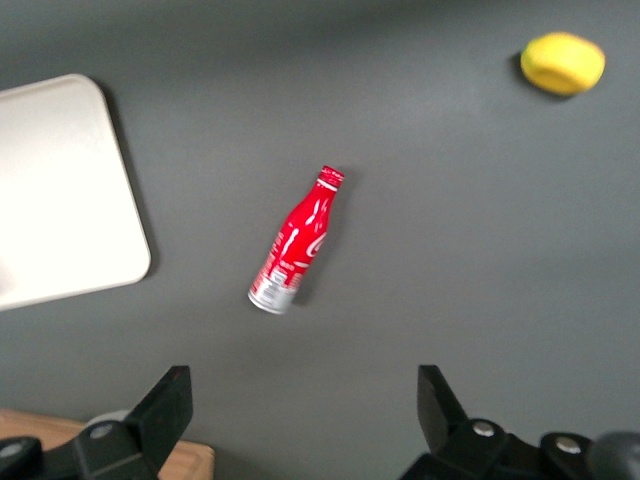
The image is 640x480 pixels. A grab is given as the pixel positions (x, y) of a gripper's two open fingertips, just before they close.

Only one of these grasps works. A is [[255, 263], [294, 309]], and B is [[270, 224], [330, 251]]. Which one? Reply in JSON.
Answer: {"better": "B", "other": "off_balance"}

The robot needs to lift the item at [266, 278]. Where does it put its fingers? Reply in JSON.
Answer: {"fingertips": [[273, 227], [325, 253]]}

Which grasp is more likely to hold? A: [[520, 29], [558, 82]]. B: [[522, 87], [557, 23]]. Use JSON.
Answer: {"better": "B", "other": "finger_hits_object"}

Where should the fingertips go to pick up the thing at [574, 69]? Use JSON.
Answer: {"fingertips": [[527, 86], [594, 42]]}

